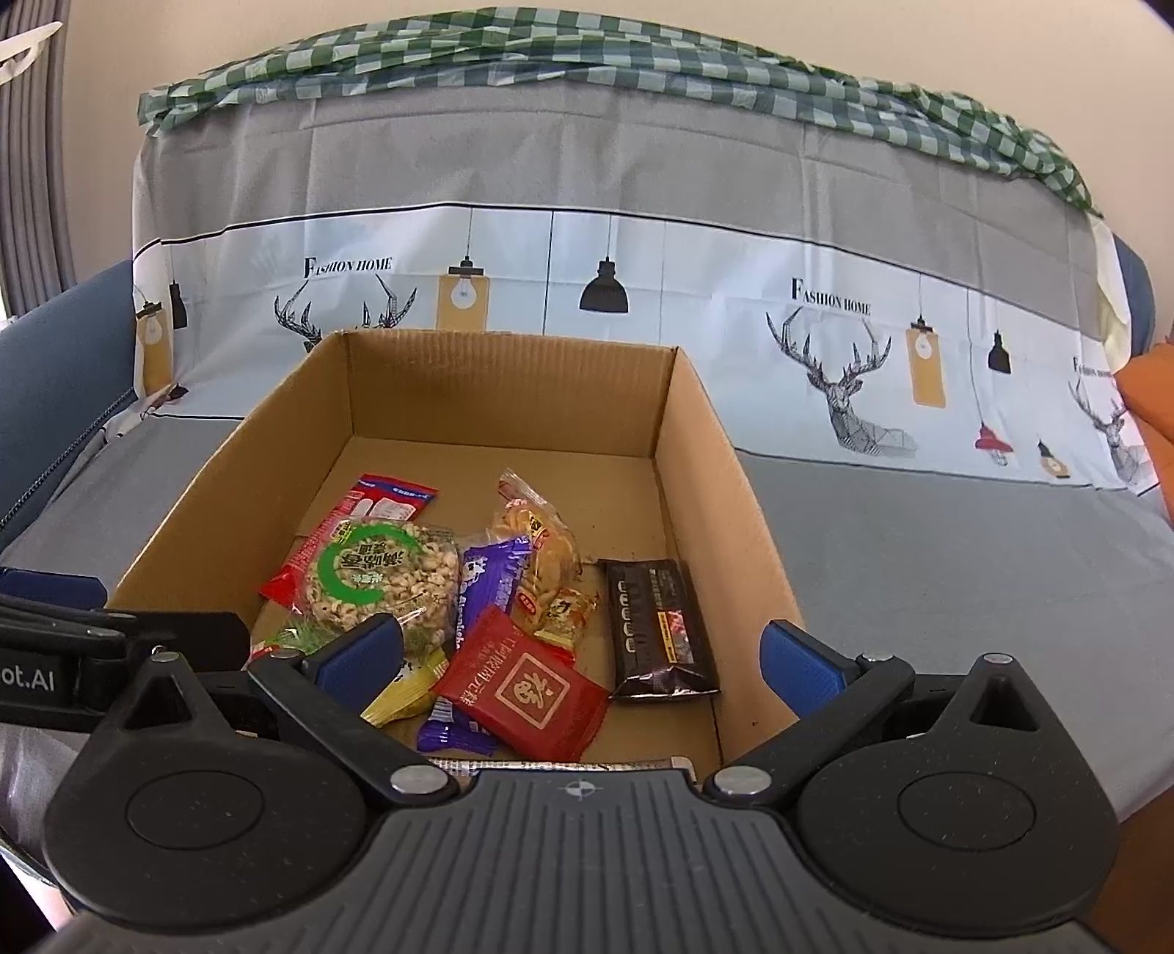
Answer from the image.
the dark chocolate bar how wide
For the dark chocolate bar, the width is 0.052 meters.
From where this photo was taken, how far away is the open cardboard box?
The distance from the camera to the open cardboard box is 0.436 meters.
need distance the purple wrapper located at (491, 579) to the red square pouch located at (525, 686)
distance from the purple wrapper to the red square pouch is roughly 0.061 meters
